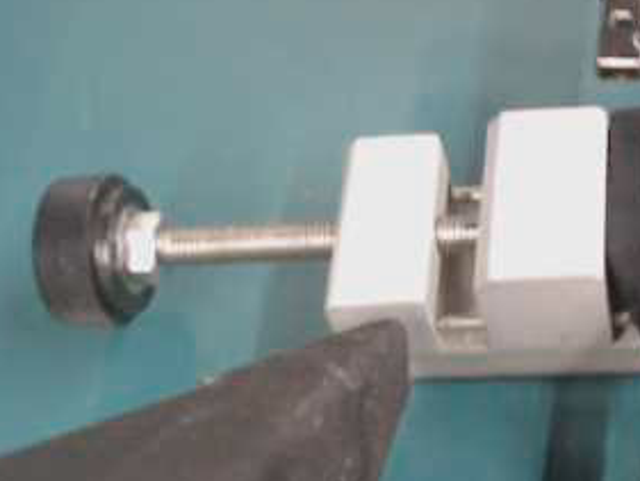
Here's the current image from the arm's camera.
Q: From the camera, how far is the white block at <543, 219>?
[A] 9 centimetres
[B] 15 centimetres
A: B
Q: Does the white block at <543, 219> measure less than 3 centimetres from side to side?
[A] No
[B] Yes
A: B
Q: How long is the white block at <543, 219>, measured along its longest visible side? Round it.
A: 3 centimetres
